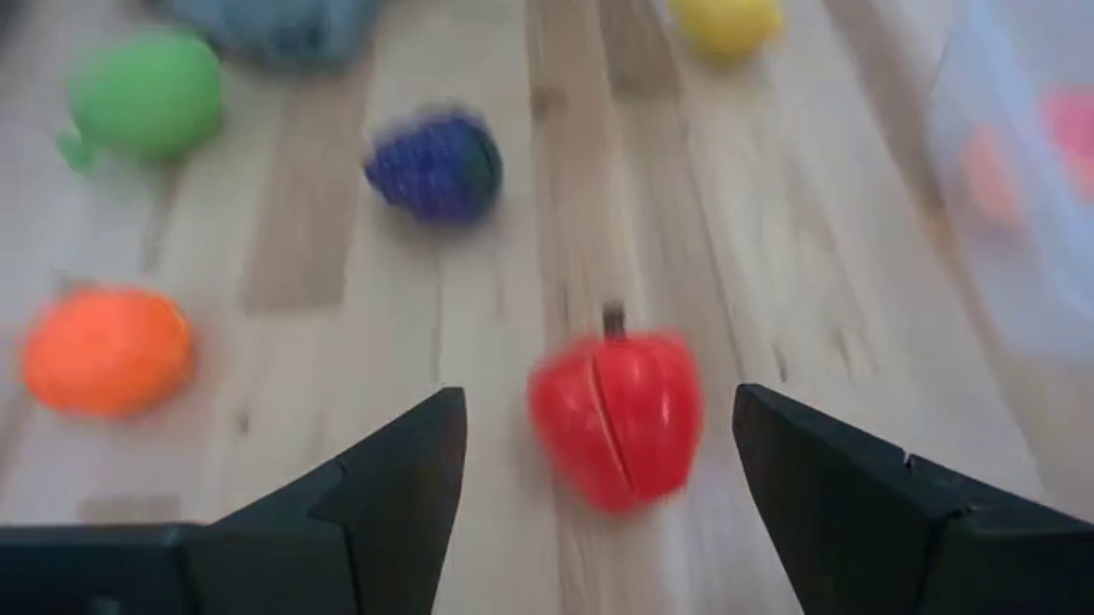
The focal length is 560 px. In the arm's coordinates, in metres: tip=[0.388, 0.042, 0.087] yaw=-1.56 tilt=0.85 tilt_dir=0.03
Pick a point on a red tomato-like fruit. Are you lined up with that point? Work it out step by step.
Red tomato-like fruit: pixel (616, 415)
Where the gripper would land if it went straight down: (588, 478)
Gap right in the picture ≈ 0.008 m
Gap up in the picture ≈ 0.015 m
Picture right, in the arm's axes = (cos(yaw), sin(yaw)) = (cos(-1.56), sin(-1.56)) = (0.011, -1.000)
Picture up, in the arm's axes = (-sin(yaw), cos(yaw)) = (1.000, 0.011)
Move = gap right × picture right + gap up × picture up = 0.008 × (0.011, -1.000) + 0.015 × (1.000, 0.011) = (0.015, -0.008) m
New position = tip + move = (0.388, 0.042) + (0.015, -0.008) = (0.403, 0.034) m
Length of the move = √(0.015² + (-0.008)²) = 0.017 m
Lined up (within 0.02 m)? 0.017 < 0.02, so yes
